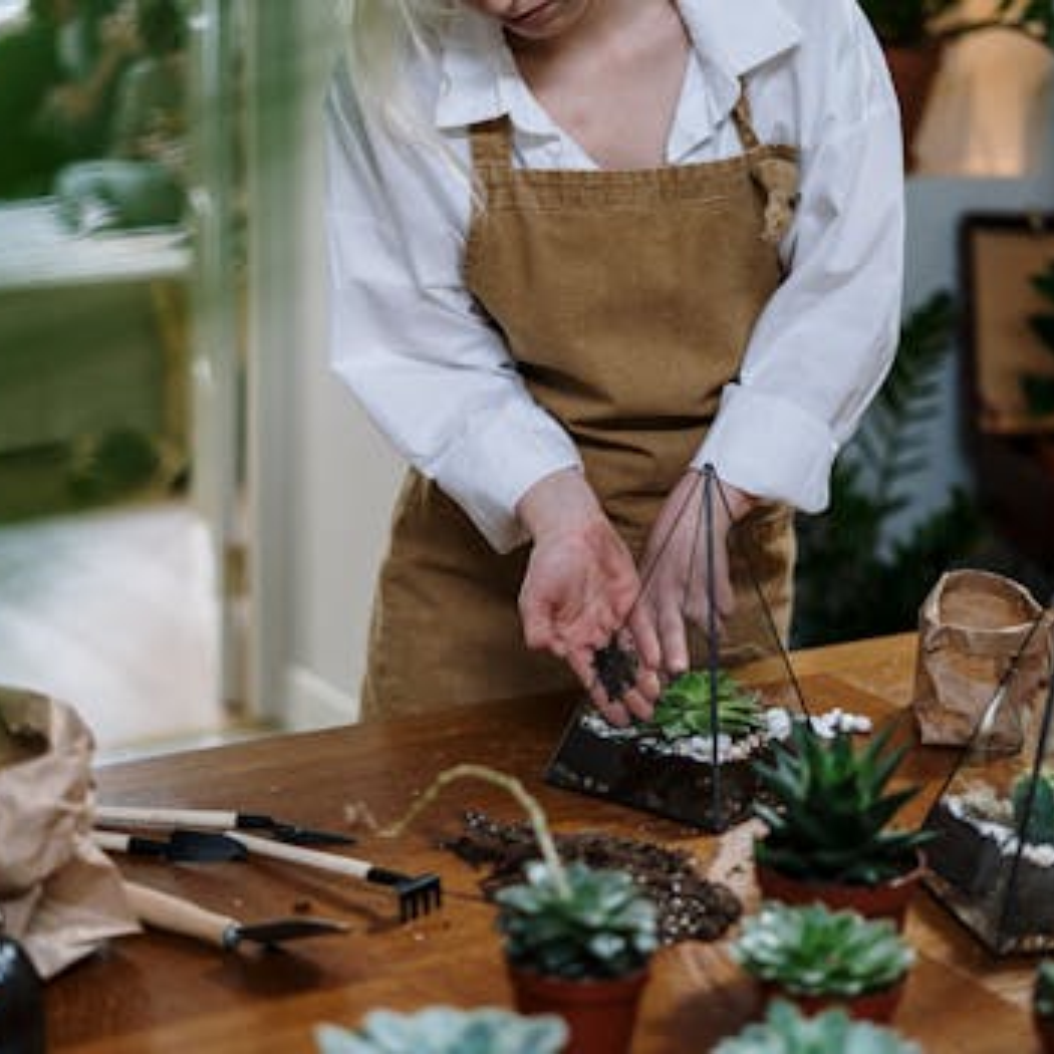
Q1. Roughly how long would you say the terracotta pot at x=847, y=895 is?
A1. Approx. 0.3 feet

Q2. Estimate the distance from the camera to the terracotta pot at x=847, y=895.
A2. Approx. 6.0 feet

